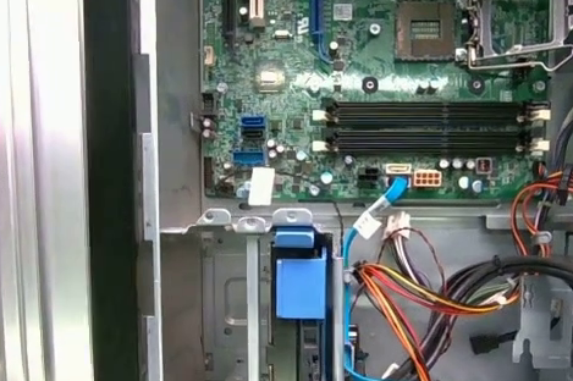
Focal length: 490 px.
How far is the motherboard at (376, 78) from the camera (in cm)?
34.6
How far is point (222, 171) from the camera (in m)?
0.35
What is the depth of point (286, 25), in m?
0.34
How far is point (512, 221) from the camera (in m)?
0.33
